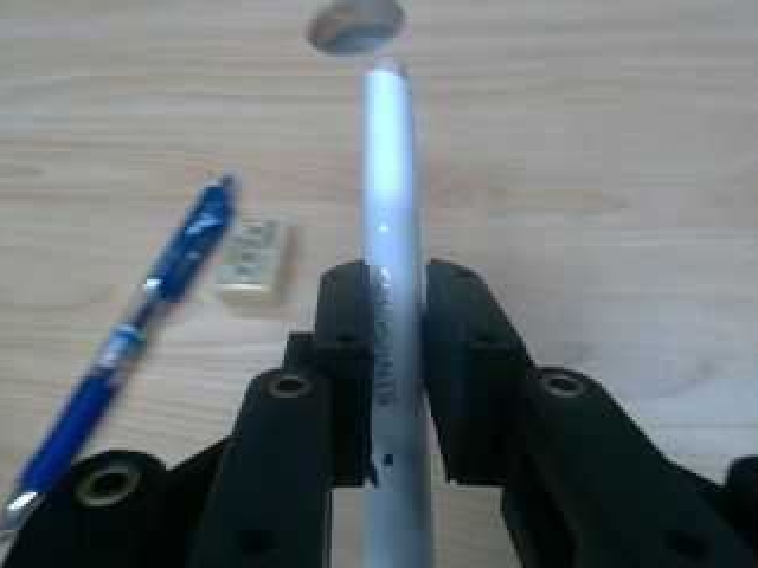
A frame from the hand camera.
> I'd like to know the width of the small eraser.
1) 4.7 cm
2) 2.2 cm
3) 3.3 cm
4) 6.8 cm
2) 2.2 cm
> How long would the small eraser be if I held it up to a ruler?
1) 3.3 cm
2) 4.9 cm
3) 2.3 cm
1) 3.3 cm
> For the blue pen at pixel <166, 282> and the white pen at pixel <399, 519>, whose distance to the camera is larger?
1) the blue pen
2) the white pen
1) the blue pen
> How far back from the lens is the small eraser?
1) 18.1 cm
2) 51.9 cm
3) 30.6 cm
1) 18.1 cm
